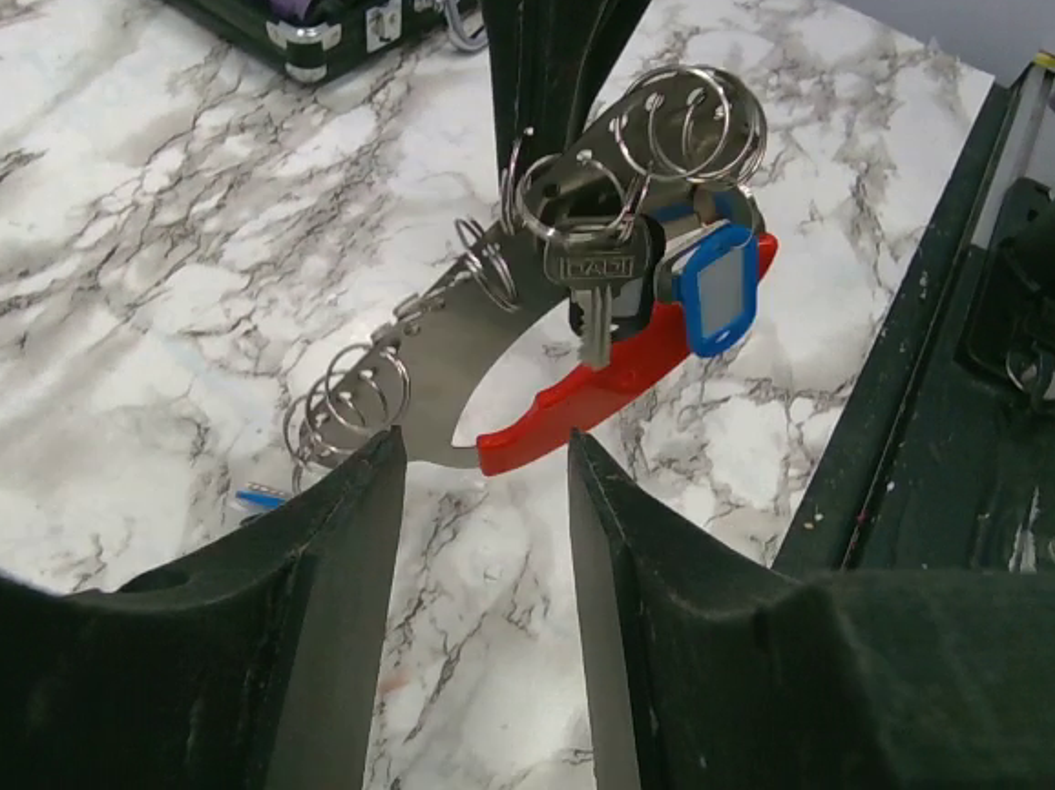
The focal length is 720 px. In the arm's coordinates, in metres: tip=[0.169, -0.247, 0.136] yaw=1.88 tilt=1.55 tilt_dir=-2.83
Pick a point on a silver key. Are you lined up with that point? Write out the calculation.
Silver key: at (597, 270)
Where the gripper would land if lowered vertically: (436, 635)
Gap right in the picture ~ 0.019 m
Gap up in the picture ~ 0.031 m
Picture right, in the arm's axes = (cos(yaw), sin(yaw)) = (cos(1.88), sin(1.88)) = (-0.304, 0.953)
Picture up, in the arm's axes = (-sin(yaw), cos(yaw)) = (-0.953, -0.304)
Move = gap right * picture right + gap up * picture up = 0.019 * (-0.304, 0.953) + 0.031 * (-0.953, -0.304) = (-0.035, 0.009) m
New position = tip + move = (0.169, -0.247) + (-0.035, 0.009) = (0.134, -0.238) m
Distance to move = sqrt((-0.035)**2 + 0.009**2) = 0.036 m
Lined up (within 0.02 m)? 0.036 >= 0.02, so no
